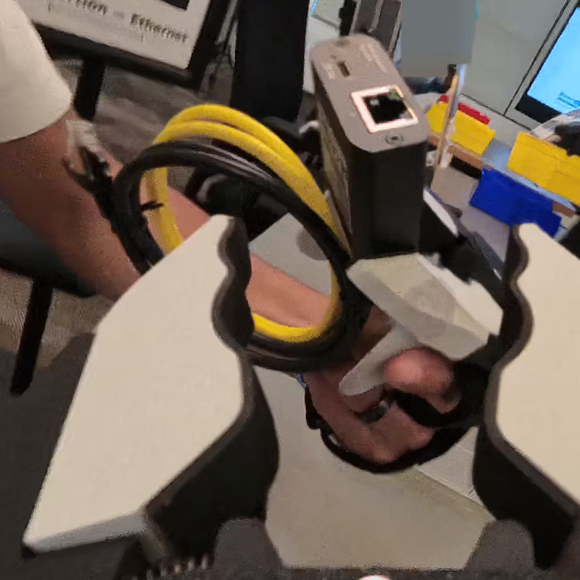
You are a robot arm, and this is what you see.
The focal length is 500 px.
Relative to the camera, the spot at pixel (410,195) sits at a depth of 13 cm.
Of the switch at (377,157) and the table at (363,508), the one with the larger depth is the table.
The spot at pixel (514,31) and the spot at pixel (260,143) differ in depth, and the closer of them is the spot at pixel (260,143).
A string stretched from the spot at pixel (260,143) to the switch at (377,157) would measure 6 cm.
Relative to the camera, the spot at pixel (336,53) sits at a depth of 13 cm.
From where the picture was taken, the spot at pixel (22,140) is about 39 cm away.
